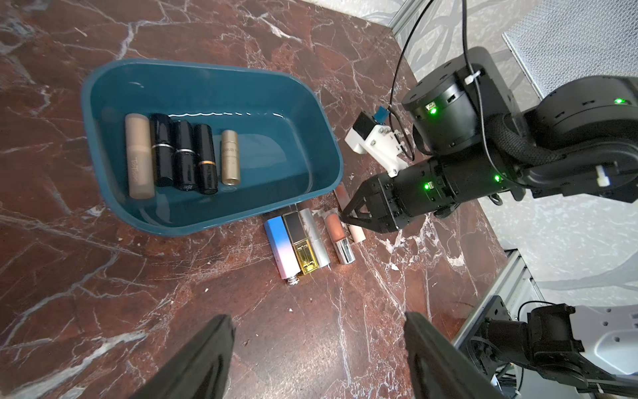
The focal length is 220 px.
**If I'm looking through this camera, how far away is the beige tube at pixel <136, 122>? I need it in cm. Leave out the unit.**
23.3

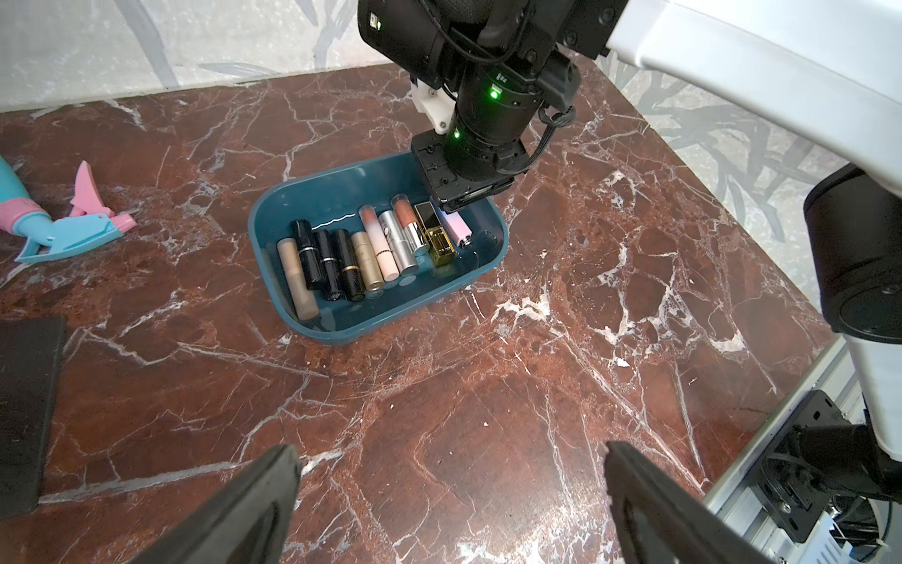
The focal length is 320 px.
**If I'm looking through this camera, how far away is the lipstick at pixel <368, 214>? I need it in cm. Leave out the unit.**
37.9

